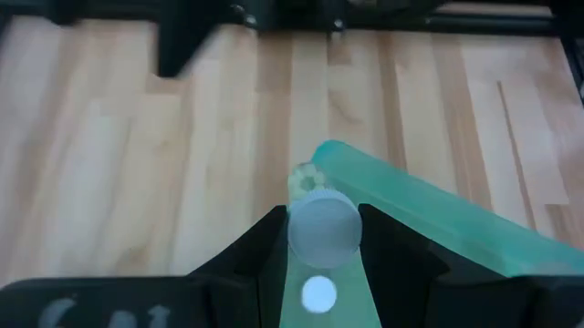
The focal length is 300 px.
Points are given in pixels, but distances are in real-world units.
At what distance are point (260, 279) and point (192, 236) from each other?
0.271 metres

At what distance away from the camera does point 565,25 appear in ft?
1.316

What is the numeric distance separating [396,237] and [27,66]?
0.485 metres

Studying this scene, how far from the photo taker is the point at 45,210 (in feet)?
1.020

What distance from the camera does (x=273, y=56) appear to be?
15.07 inches

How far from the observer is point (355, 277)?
0.979 ft

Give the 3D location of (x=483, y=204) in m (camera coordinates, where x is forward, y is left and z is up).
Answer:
(0.324, -0.209, -0.041)

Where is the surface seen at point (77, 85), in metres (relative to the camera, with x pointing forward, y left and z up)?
(0.360, 0.268, 0.101)

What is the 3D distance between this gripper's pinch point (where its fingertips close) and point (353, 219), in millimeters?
12

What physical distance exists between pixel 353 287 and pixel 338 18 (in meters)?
0.323

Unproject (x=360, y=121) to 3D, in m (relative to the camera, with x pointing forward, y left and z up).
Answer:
(0.355, -0.080, 0.055)

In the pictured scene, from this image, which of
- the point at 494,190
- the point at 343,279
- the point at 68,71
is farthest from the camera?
the point at 68,71

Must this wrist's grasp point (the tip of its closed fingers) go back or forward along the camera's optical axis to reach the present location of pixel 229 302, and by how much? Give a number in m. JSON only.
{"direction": "back", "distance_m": 0.065}

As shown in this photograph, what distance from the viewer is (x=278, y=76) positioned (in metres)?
0.373

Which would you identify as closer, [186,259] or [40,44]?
[186,259]

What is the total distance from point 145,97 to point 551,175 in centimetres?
49.0

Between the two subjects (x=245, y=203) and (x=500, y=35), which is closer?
(x=245, y=203)

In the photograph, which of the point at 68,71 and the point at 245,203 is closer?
the point at 245,203

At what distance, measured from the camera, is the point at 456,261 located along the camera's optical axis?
0.208 ft

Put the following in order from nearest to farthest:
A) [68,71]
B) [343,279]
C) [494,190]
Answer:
[343,279] < [494,190] < [68,71]

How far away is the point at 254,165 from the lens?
33.4 cm

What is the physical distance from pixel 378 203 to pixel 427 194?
5.7 centimetres

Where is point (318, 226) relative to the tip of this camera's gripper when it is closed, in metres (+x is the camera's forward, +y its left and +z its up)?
(0.003, 0.001, -0.004)

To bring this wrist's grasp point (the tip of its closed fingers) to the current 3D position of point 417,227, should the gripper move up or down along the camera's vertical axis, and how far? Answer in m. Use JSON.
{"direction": "down", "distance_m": 0.045}

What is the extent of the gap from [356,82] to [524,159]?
219 mm

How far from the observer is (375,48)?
39.3 cm

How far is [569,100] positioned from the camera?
1.234 ft
